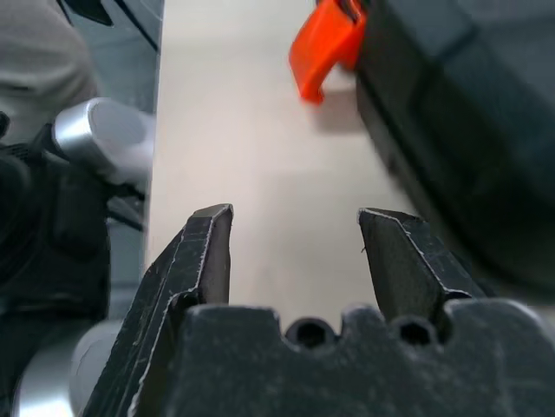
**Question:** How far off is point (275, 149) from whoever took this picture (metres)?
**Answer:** Point (275, 149) sits about 0.16 m away.

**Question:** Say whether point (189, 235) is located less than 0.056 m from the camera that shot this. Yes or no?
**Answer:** No.

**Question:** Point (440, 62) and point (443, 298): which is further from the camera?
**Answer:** It would be point (440, 62).

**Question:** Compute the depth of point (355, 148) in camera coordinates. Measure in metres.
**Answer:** Close to 0.15 m.

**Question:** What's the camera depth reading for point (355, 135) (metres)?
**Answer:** Somewhere near 0.16 m.

